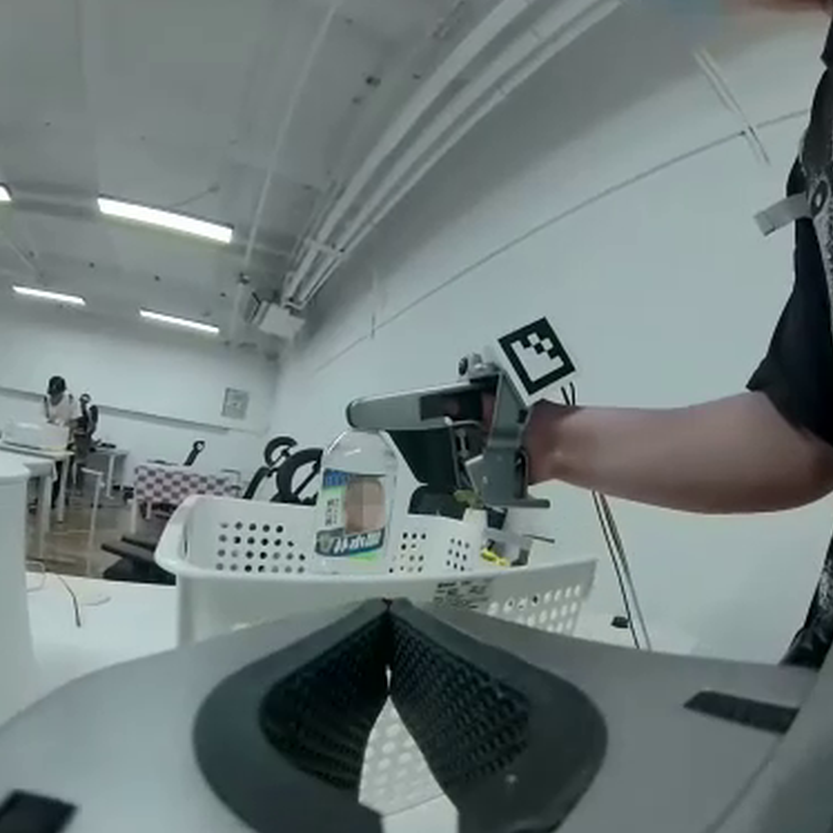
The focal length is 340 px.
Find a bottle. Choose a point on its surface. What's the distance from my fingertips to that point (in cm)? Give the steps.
Where the fingertips would meet: at (406, 592), depth ≈ 11.0 cm
Bottle: at (353, 504), depth ≈ 25.5 cm
Ahead = object depth - fingertip depth = 25.5 - 11.0 = 14.5 cm
Right of the fingertips ≈ -3.1 cm
Down from the fingertips ≈ -0.2 cm
Distance = √(ahead² + right² + down²) = √(14.5² + (-3.1)² + (-0.2)²) = 14.8 cm
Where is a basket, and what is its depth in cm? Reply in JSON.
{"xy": [239, 557], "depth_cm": 35.7}
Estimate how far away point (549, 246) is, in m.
1.246
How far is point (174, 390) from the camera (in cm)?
536.3
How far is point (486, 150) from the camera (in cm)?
165.4
